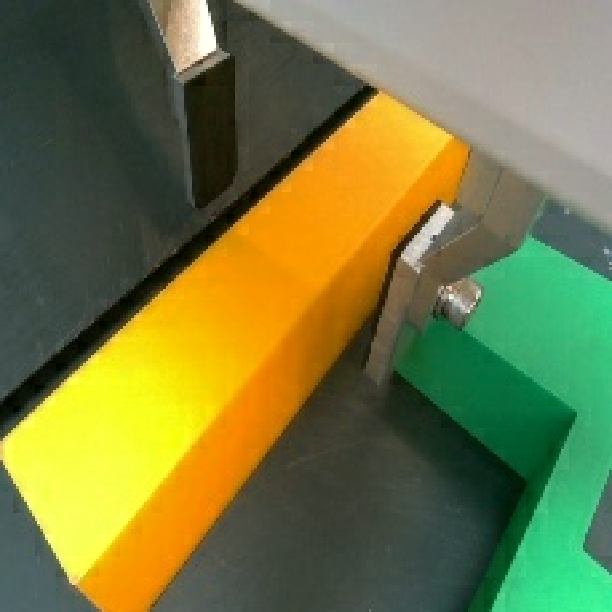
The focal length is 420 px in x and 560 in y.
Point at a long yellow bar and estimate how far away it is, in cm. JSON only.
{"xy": [134, 458], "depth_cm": 9.9}
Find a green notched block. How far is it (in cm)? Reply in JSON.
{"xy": [530, 375], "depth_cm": 11.4}
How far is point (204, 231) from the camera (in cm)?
19.1
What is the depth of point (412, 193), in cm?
15.1
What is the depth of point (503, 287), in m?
0.129
